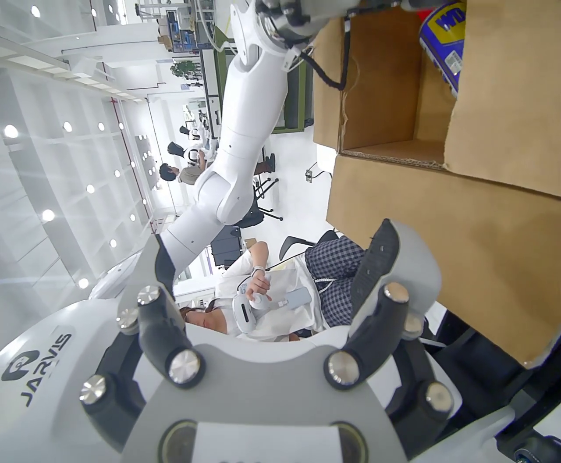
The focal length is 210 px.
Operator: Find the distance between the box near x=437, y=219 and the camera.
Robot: Maybe 0.6 feet.
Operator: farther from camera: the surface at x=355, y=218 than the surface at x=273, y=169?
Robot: No.
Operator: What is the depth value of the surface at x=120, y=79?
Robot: Depth: 18.5 feet.
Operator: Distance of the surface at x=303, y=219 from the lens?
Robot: The surface at x=303, y=219 sits about 7.8 feet away.
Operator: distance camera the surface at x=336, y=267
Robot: Somewhere near 2.9 feet.
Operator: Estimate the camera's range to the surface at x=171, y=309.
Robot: About 0.3 feet.
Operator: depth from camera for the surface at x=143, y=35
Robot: It's about 16.3 feet away.
